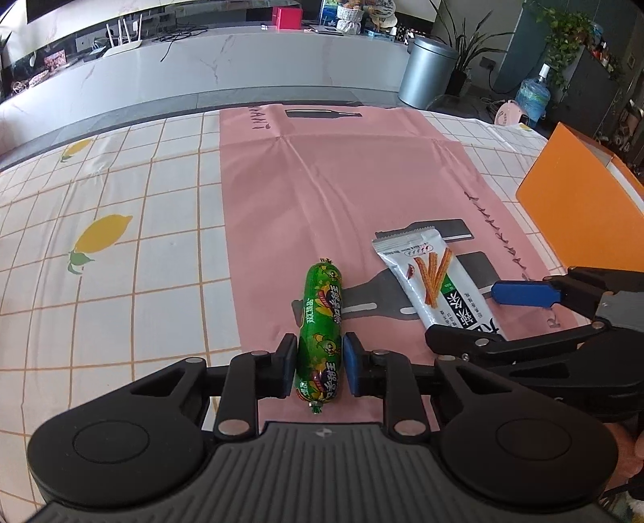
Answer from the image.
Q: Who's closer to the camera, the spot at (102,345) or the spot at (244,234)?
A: the spot at (102,345)
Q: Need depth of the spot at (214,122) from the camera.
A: 310 mm
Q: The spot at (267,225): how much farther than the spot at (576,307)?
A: 84 mm
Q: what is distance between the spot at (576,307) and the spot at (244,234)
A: 242 mm
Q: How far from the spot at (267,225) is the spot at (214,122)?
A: 183 mm
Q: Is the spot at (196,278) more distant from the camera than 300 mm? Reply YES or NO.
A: NO
